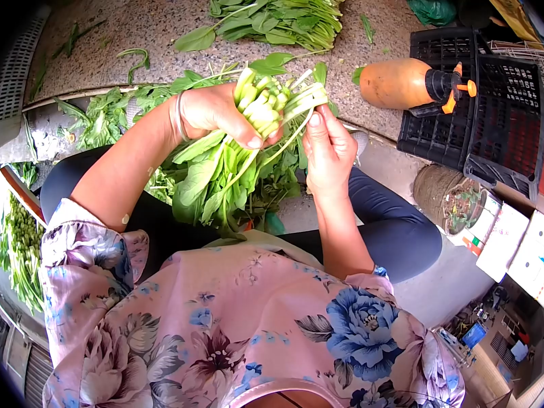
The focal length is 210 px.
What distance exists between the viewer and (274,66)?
428 millimetres

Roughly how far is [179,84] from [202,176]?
32.3cm

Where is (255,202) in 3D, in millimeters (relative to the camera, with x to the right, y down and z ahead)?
(-41, -4, 517)

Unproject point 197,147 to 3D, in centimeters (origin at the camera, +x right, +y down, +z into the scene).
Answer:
(-8.0, -6.1, 20.8)

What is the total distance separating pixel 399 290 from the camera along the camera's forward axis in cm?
138.8

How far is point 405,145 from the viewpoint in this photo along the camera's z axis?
21.97 inches

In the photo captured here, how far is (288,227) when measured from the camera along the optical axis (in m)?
0.864

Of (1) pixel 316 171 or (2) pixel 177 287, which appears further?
(1) pixel 316 171

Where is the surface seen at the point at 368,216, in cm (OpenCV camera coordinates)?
(23.1, 2.9, 46.6)

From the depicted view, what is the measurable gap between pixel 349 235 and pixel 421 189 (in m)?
0.744

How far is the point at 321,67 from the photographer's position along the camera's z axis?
0.449 meters

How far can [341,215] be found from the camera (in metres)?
0.261

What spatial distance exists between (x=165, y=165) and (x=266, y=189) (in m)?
0.264

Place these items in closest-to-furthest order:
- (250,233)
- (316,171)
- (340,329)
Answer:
(340,329) → (316,171) → (250,233)

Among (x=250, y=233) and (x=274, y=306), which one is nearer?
(x=274, y=306)

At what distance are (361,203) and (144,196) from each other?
47.2 centimetres

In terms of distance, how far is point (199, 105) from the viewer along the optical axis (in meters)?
0.172

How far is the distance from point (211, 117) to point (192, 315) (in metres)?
0.168

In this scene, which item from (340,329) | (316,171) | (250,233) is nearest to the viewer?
(340,329)

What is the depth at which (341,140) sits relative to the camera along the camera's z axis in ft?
0.728

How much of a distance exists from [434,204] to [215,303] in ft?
2.892

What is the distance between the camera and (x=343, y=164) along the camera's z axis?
22.6 centimetres
